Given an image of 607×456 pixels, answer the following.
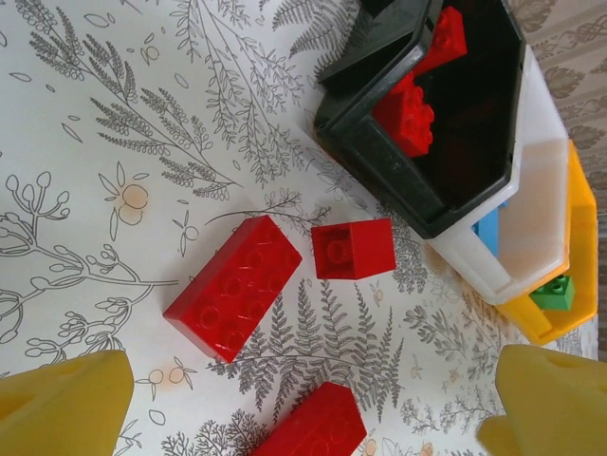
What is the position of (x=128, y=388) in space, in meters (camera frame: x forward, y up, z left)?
(0.094, -0.041, 0.046)

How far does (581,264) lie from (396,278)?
0.257 meters

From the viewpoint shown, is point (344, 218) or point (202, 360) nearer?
point (202, 360)

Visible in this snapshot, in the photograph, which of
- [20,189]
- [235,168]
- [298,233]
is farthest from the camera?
[298,233]

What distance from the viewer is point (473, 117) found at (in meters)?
0.277

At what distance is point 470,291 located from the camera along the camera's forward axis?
0.361 meters

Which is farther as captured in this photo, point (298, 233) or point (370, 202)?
point (370, 202)

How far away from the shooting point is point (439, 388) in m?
0.306

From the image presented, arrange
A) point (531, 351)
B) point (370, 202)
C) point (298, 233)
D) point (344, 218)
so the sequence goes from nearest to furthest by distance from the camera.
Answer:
point (531, 351) → point (298, 233) → point (344, 218) → point (370, 202)

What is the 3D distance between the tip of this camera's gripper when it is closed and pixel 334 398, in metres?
0.119

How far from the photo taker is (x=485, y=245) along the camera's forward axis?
11.18 inches

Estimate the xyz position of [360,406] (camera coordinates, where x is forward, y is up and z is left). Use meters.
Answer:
(0.240, -0.116, -0.035)

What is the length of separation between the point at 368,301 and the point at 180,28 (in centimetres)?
19.6

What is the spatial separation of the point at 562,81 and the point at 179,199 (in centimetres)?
65.2

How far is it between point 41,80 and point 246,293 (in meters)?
0.115

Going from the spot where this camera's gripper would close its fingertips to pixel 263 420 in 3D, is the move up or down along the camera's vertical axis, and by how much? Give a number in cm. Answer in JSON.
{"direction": "down", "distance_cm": 6.4}

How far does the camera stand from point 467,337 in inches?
13.63

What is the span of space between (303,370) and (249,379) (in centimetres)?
3.7

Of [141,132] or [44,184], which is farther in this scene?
[141,132]

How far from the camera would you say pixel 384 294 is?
0.268 meters

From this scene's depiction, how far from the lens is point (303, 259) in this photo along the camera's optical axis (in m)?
0.218

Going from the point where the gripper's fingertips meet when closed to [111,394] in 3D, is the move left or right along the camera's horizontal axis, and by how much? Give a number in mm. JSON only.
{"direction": "left", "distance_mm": 48}

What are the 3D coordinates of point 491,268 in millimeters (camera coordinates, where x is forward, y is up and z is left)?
(297, -32, -150)

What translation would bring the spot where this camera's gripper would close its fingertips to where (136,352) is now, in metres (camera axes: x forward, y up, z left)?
(0.058, -0.017, 0.072)

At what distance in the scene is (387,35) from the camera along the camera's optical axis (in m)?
0.201

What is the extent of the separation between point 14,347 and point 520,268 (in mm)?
340

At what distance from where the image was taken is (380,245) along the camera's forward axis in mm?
218
